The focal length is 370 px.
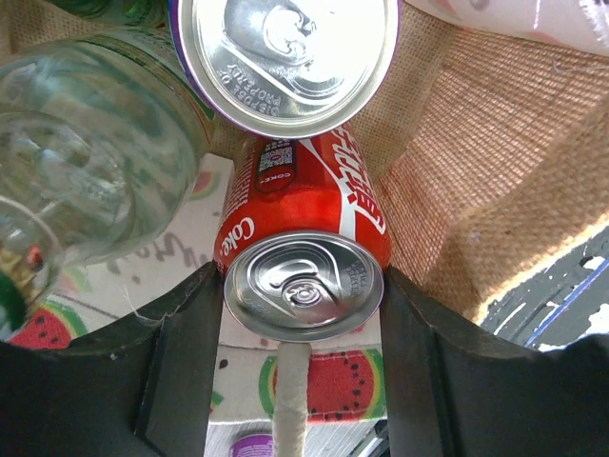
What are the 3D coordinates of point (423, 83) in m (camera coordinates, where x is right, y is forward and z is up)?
(0.067, 0.208, 0.082)

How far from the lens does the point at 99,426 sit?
0.061m

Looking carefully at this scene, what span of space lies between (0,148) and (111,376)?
6.0 cm

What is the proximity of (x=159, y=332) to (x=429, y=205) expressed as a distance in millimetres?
105

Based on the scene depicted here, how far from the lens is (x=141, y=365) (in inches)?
2.81

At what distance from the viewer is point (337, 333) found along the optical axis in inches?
5.37

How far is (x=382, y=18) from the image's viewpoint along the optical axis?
0.297 feet

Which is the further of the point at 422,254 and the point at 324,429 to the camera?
the point at 324,429

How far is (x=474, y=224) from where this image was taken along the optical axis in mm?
116

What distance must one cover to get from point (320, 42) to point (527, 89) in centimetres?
7.8

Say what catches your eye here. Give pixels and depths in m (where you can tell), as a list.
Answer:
- red Coke can [304, 214]: 0.112 m
- clear bottle [86, 152]
- purple can [285, 57]: 0.094 m

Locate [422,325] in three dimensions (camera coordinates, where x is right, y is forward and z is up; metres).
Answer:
(0.028, 0.089, -0.023)

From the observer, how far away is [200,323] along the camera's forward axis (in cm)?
11.2

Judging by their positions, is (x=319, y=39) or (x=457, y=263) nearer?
(x=319, y=39)

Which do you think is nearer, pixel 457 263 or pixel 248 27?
pixel 248 27

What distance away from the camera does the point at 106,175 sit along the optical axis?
3.73 inches

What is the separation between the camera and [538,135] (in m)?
0.111

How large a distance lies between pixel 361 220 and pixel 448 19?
0.430 ft
